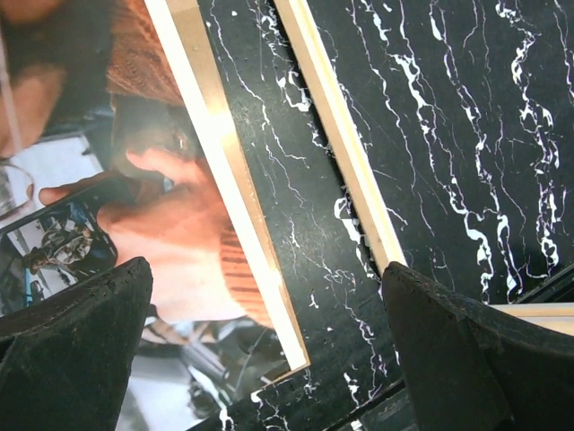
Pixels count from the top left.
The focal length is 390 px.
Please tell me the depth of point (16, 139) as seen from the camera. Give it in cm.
28.8 centimetres

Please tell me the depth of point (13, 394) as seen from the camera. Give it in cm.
6.8 centimetres

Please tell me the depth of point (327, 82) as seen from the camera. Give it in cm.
36.0 centimetres

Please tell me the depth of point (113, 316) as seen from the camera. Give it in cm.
11.2 centimetres

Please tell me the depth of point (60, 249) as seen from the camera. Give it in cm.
30.1 centimetres

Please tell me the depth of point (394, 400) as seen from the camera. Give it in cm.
43.1 centimetres

